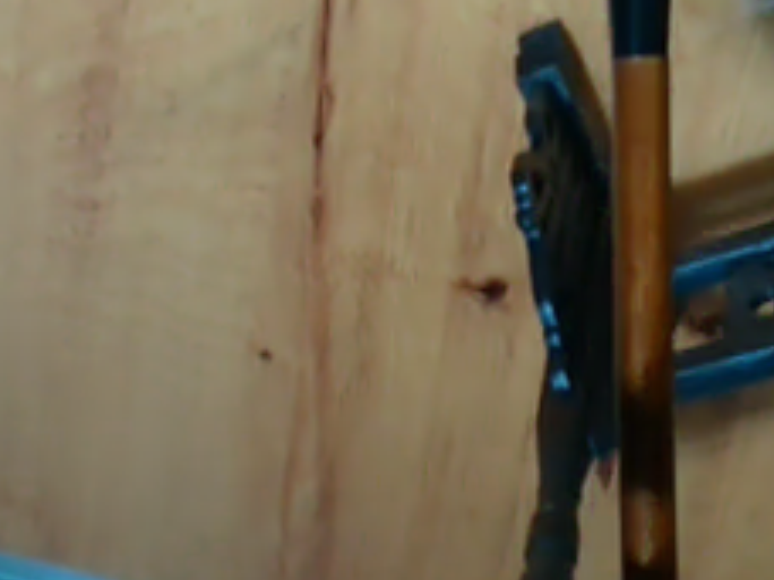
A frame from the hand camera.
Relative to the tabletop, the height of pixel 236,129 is 0.0 inches.
